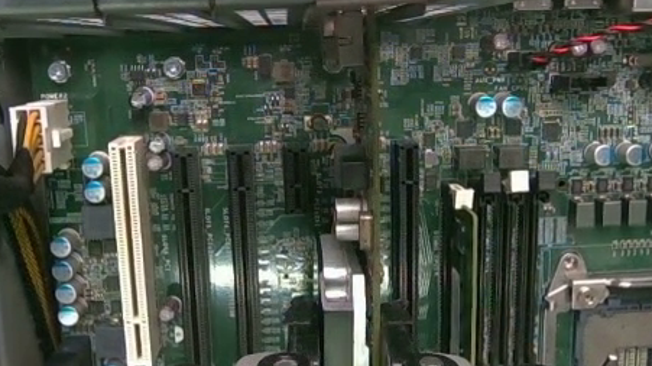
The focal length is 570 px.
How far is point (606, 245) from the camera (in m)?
0.23
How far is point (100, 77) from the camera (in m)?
0.21
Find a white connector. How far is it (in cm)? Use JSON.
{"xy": [54, 109], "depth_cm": 19.6}
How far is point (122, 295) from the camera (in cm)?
20.7
